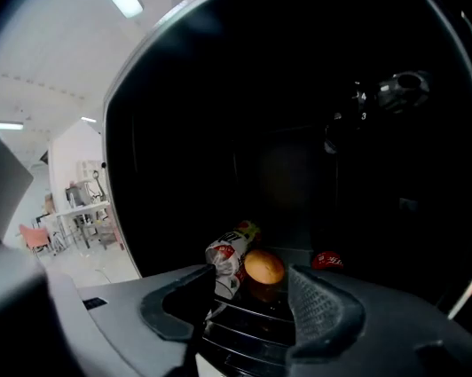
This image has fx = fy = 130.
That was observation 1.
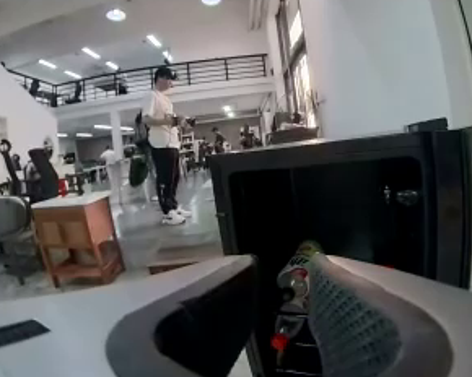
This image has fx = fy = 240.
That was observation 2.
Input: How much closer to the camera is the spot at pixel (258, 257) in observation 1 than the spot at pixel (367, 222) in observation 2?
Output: 41.0 centimetres
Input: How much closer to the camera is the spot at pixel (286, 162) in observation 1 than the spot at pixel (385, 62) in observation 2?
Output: 111.5 centimetres
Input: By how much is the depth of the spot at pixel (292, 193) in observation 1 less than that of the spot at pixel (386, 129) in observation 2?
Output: 131.7 centimetres
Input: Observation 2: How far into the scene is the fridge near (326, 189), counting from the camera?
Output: 69.0 centimetres
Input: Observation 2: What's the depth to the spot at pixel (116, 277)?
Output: 242.5 centimetres
